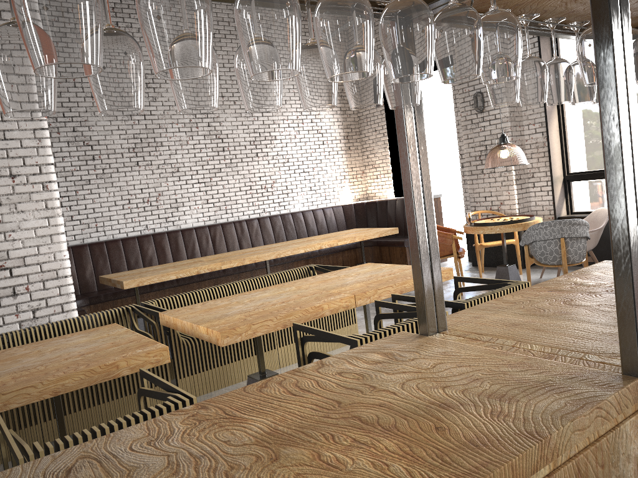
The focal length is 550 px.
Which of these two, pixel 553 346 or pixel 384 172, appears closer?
pixel 553 346

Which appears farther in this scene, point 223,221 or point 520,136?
point 223,221

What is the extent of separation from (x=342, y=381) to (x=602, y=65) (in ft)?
2.88

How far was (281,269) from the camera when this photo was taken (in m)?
8.59

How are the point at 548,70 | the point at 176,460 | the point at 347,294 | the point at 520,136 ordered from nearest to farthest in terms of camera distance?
the point at 176,460
the point at 548,70
the point at 347,294
the point at 520,136

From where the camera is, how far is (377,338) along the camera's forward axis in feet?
9.29

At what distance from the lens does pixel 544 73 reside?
1.67 meters

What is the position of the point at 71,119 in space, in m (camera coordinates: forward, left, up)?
(7.75, 3.48, 1.52)

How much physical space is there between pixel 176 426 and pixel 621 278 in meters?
0.97

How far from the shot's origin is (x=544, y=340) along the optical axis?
1.43 metres

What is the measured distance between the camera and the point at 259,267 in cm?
832

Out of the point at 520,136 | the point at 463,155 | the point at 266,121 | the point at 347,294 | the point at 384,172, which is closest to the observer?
the point at 347,294

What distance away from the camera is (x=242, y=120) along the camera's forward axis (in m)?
9.32

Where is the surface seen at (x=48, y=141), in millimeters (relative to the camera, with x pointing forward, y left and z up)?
(4326, 2115, 675)

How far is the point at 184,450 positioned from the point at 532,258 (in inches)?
214

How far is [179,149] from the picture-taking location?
867 centimetres

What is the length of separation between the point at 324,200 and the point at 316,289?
6.30 metres

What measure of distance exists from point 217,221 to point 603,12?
27.1ft

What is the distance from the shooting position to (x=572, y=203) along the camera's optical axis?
25.6 ft

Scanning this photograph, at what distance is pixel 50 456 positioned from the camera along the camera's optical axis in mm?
1094

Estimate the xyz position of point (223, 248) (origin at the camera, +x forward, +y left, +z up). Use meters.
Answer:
(8.49, 1.47, -0.32)

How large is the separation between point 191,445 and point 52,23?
2.58ft

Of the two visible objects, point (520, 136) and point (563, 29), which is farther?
point (520, 136)
